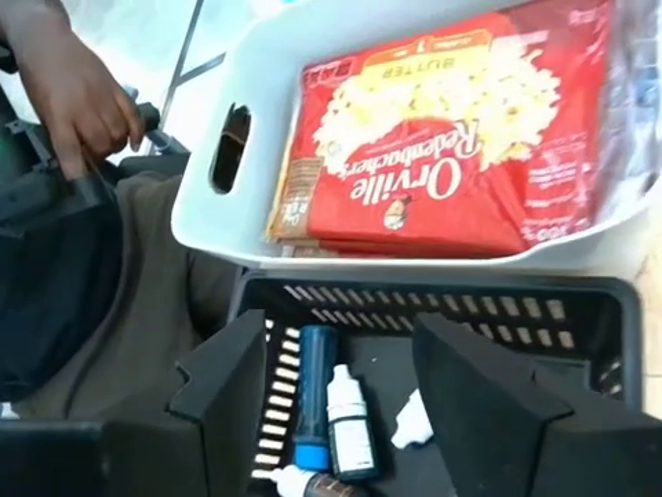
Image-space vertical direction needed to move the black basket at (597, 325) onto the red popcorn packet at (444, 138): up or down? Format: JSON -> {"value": "up"}
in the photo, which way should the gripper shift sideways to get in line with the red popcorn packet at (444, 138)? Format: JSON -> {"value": "right"}
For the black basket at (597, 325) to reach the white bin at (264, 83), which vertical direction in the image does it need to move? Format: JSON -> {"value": "up"}
